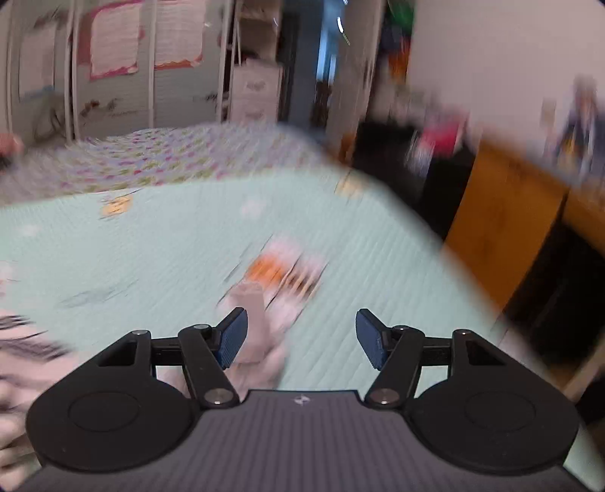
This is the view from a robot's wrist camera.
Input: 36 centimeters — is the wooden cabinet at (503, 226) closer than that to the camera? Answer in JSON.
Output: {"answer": false}
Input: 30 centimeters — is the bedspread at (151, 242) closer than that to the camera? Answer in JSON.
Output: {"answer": false}
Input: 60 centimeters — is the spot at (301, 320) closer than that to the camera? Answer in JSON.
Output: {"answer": true}
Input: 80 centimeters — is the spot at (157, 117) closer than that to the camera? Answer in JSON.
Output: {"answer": false}
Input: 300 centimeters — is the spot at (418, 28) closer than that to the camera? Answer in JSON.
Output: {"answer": true}
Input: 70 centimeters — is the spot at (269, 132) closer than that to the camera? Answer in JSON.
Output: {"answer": false}
